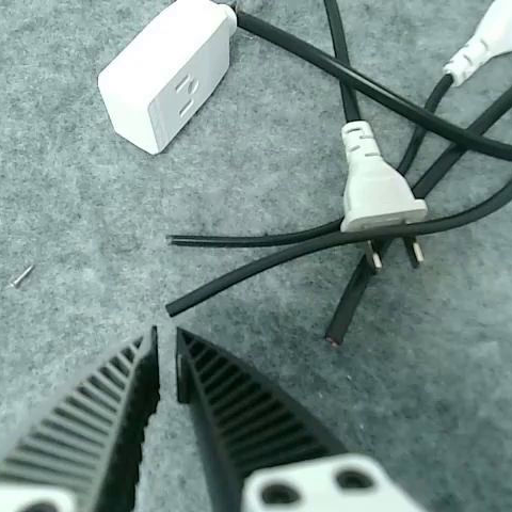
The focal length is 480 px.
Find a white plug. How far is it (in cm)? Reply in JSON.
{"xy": [158, 82], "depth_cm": 12.7}
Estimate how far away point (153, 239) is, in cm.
14.0
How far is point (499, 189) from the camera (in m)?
0.144
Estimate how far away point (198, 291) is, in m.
0.132
